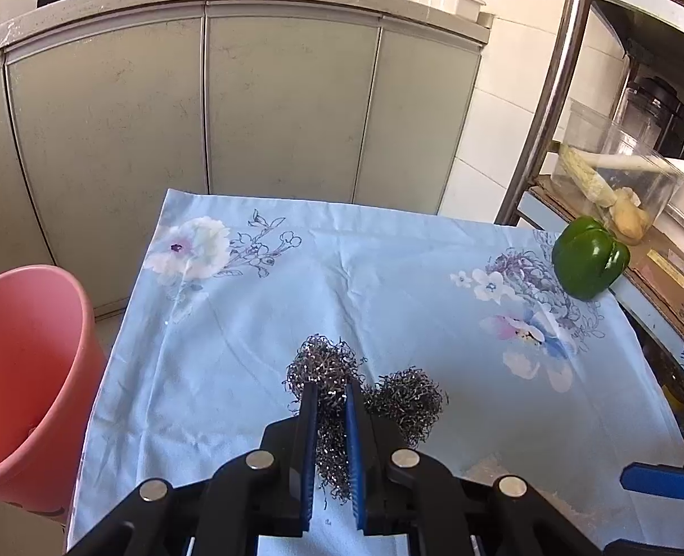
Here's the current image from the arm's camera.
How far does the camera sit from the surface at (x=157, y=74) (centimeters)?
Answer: about 49.8 cm
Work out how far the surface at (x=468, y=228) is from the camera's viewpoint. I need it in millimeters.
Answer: about 368 mm
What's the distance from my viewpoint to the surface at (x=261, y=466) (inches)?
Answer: about 2.9 in
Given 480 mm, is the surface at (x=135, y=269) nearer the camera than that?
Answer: no
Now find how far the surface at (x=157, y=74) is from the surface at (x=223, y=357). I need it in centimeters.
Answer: about 58.1 cm
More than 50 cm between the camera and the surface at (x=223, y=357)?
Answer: no
